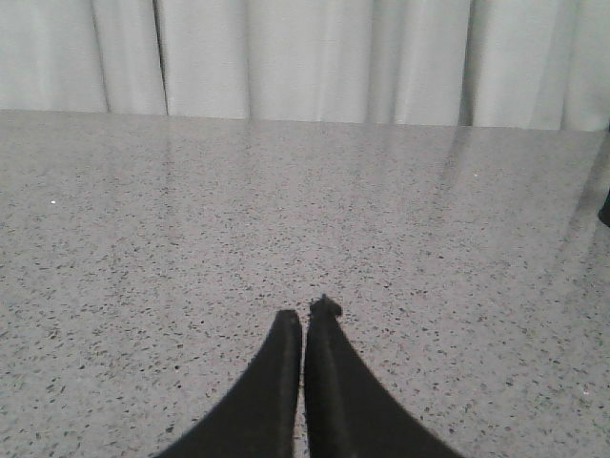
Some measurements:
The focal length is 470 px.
Looking at this photo, would you say pixel (552, 287) is nearer to the camera than pixel (414, 191)?
Yes.
From the camera's point of view, how much farther is pixel (583, 301) than pixel (420, 419)? Tell me briefly.
Depth difference is 8.9 centimetres.
depth from camera for pixel (214, 304)
Tell me briefly.
Depth: 25.8 centimetres.
How distant is pixel (573, 354) from pixel (160, 183)? Tell me briefly.
approx 32.6 centimetres
